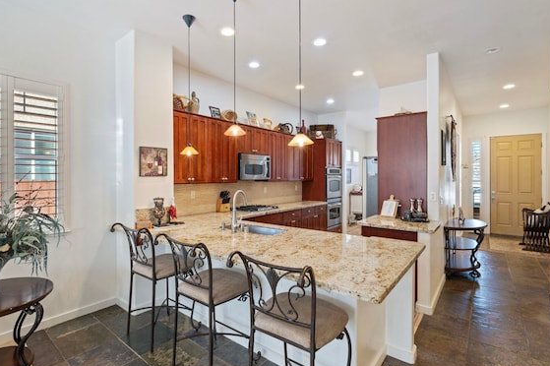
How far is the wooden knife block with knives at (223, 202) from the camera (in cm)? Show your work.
Endpoints: (224, 190), (223, 212)
True span ≈ 35.5 cm
Span in the image = sqrt((224 - 223)^2 + (212 - 190)^2) = 22 px
Focal length ≈ 280 px
Depth = focal length * true span / span in the image = 280 * 35.5 / 22 = 451.8 cm
